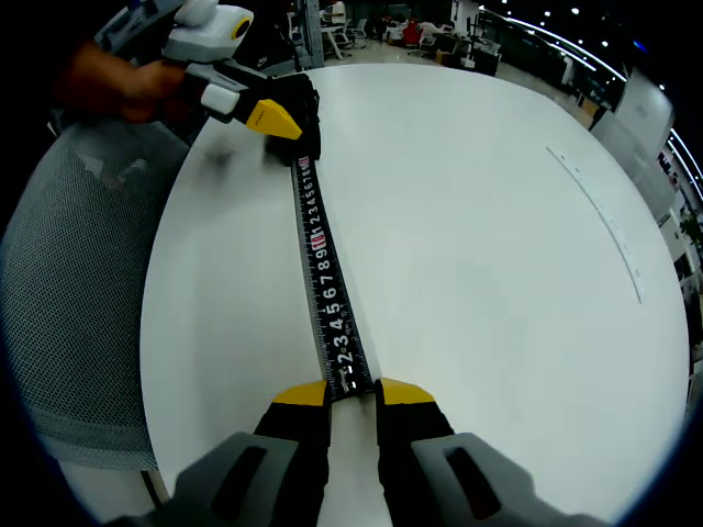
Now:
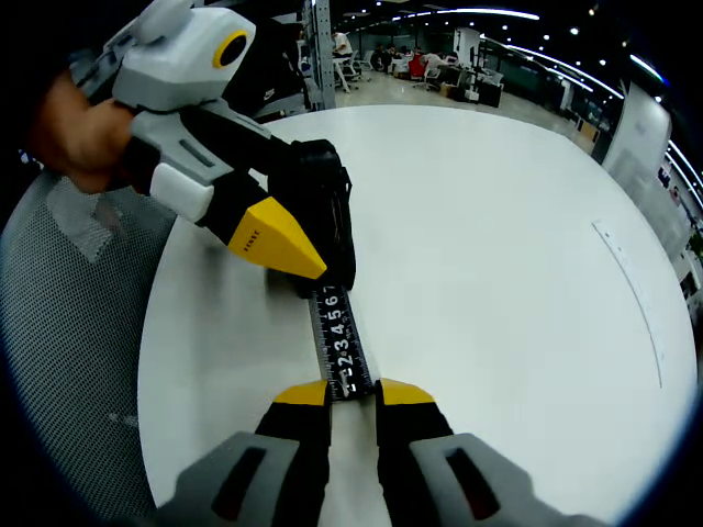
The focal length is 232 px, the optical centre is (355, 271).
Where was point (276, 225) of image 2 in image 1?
[274, 107]
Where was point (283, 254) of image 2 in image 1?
[278, 122]
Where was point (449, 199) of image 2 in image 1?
[401, 117]
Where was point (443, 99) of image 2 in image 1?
[438, 65]
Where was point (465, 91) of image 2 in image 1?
[460, 59]
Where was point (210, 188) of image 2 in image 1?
[237, 94]
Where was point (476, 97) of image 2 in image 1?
[471, 64]
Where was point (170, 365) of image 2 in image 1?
[184, 227]
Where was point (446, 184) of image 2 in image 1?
[400, 110]
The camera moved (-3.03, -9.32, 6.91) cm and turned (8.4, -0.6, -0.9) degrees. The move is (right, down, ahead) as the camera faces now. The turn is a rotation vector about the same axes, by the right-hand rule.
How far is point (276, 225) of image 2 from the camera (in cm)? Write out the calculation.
Match in image 1: (274, 107)
Lens distortion: too large to triangulate
Depth ≈ 10.0 cm
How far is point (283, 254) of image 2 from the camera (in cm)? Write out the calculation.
Match in image 1: (278, 122)
Lens distortion: too large to triangulate
Depth ≈ 10.7 cm
